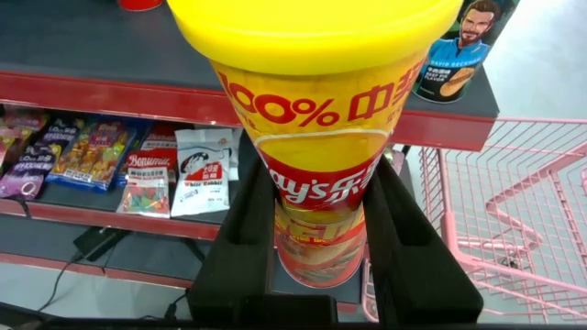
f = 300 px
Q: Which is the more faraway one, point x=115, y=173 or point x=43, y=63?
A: point x=115, y=173
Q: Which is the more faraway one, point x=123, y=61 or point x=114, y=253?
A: point x=114, y=253
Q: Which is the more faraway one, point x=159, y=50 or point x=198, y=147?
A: point x=198, y=147
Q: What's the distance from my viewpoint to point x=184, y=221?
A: 27.5 in
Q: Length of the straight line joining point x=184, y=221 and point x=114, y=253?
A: 22.0 in
